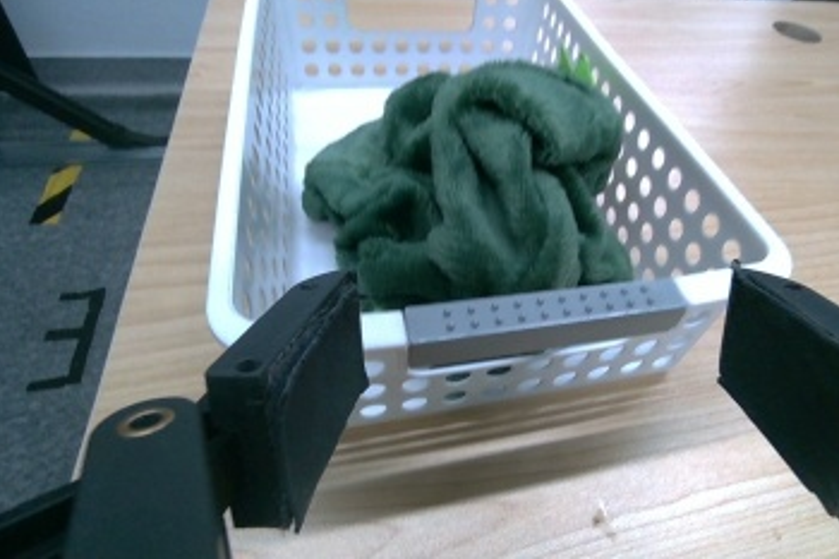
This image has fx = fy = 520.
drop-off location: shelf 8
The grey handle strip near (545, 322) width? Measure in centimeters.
1.7 cm
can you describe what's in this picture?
a black gripper is open in front of a white perforated basket holding a fuzzy green cloth on a wooden table.
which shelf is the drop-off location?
shelf 8
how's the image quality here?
a bit soft and grainy
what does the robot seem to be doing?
it seems to be reaching toward a basket, maybe to grab it or the fabric inside.
